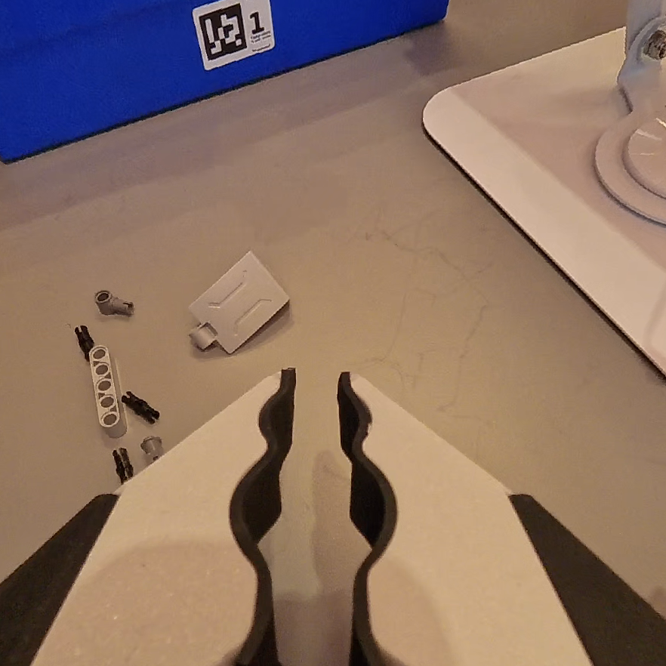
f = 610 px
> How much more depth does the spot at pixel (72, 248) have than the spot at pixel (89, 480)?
8.0cm
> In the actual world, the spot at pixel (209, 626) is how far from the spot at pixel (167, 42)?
32.1cm
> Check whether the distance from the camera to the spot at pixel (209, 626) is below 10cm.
Yes
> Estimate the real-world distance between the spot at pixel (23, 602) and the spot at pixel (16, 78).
30.0cm
